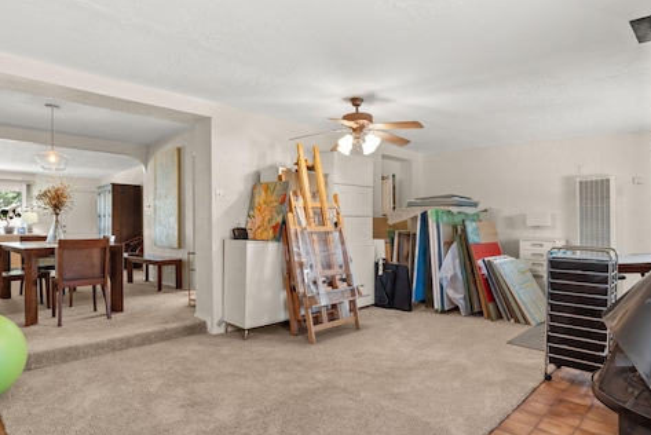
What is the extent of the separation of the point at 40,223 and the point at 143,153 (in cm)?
581

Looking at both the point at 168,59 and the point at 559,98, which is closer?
the point at 168,59

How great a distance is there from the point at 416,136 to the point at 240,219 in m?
2.80

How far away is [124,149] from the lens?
7154 mm

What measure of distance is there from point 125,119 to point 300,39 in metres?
3.66

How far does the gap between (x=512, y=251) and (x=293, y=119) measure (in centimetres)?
395

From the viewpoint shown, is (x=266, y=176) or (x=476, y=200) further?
(x=476, y=200)

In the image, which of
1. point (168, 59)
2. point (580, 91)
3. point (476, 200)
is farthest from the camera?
point (476, 200)

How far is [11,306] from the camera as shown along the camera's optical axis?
509cm

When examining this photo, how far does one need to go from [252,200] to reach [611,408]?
12.1 ft

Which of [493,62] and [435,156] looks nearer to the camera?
[493,62]

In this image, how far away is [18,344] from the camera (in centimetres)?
272

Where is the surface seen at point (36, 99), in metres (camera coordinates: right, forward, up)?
(-3.18, 4.63, 1.29)

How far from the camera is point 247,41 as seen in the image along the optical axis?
291cm

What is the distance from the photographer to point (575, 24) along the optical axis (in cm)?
260

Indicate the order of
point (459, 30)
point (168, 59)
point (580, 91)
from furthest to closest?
point (580, 91) > point (168, 59) > point (459, 30)

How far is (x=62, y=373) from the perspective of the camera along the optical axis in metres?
3.17

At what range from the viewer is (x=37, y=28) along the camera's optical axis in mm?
2717

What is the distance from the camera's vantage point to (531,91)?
3.90 metres

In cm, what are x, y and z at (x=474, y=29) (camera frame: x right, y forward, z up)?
(96, 270, 121)

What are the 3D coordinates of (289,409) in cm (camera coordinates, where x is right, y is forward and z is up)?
(-22, 255, -119)

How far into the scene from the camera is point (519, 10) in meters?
2.44

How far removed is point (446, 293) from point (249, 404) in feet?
11.0
